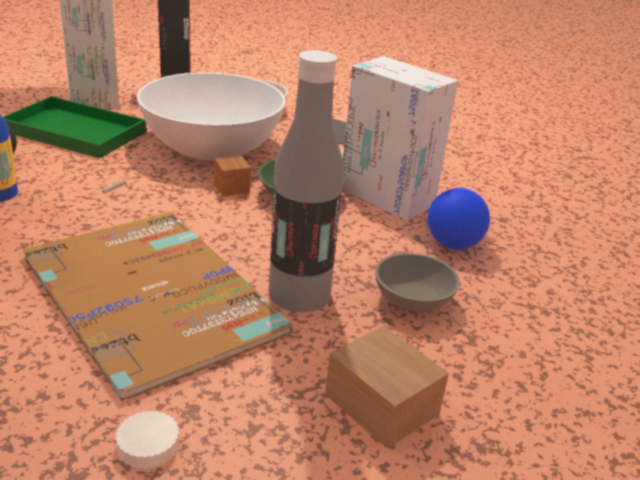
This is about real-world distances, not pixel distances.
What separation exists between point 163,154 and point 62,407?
0.455 meters

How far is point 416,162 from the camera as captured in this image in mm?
786

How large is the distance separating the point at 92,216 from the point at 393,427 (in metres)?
0.430

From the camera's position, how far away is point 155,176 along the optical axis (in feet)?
2.855

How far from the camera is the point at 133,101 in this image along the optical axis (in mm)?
1074

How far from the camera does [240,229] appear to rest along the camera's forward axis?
30.65 inches

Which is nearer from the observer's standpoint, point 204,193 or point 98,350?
point 98,350

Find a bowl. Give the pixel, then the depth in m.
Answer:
(416, 281), 0.708 m

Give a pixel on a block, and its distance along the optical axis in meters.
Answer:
[385, 385], 0.521 meters

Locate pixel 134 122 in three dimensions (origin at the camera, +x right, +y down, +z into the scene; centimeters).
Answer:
(-25.4, -16.1, 97.8)

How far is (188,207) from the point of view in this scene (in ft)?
2.661

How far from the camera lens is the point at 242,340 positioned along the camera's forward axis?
60.4 cm

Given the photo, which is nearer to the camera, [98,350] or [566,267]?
[98,350]

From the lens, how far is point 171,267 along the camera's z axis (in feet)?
2.262

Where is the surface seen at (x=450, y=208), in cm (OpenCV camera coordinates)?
(13.5, -3.3, 74.0)

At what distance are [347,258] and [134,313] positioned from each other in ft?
0.756

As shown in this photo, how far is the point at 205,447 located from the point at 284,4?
4.429ft

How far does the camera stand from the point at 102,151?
2.952 ft
